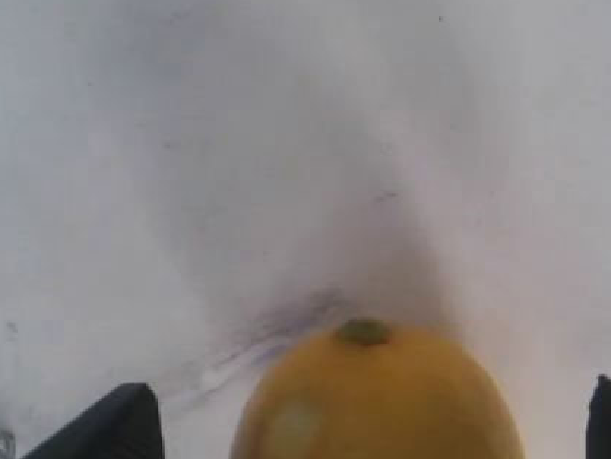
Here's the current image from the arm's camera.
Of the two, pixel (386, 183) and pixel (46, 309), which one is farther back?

pixel (46, 309)

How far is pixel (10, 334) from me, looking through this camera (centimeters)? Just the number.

19.9

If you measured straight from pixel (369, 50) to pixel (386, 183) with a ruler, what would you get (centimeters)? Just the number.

2.7

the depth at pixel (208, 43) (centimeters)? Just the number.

16.2

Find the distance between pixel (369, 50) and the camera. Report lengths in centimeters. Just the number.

14.8

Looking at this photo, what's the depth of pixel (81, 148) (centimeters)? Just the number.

18.0

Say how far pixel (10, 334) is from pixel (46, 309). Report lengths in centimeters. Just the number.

1.5

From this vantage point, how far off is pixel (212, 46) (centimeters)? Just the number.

16.1

